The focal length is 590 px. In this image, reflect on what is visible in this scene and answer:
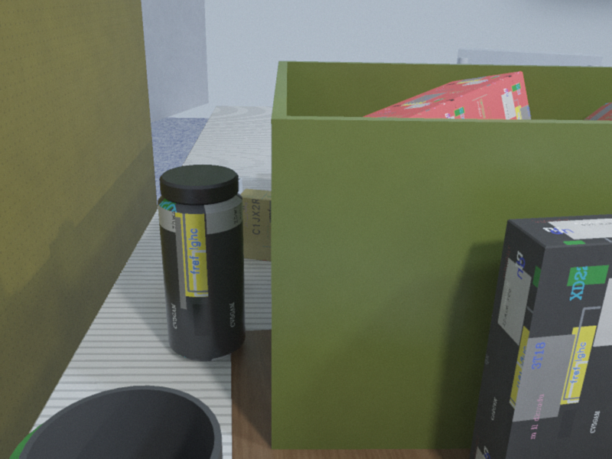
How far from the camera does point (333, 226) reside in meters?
0.335

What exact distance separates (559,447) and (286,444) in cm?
16.7

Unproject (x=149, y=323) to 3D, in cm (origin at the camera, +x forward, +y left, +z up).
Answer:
(53.7, 14.1, -8.5)

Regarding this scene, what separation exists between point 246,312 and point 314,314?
0.701 ft

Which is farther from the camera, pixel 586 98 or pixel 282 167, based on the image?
pixel 586 98

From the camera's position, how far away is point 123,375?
1.526 ft

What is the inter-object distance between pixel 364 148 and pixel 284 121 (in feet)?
0.147

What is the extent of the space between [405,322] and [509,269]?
76 millimetres

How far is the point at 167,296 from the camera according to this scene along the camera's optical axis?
472 mm

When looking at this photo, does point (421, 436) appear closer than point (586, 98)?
Yes

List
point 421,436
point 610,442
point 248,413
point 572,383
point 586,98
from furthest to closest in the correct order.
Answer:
point 586,98, point 248,413, point 421,436, point 610,442, point 572,383

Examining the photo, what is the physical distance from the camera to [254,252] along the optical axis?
0.662 metres

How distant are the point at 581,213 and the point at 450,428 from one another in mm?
162

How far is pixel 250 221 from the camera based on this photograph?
64.9 centimetres

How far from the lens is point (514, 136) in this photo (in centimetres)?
31.8

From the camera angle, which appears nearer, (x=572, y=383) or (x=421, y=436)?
(x=572, y=383)

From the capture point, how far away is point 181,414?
0.905 feet

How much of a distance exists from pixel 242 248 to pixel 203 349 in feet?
0.286

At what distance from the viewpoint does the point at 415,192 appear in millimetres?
328

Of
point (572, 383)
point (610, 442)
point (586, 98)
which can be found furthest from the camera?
point (586, 98)

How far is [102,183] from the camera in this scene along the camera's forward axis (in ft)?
3.693

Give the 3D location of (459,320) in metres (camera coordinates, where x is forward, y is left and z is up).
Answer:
(0.360, -0.093, -0.055)

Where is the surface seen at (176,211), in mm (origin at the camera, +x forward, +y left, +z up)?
(432, 94, 13)
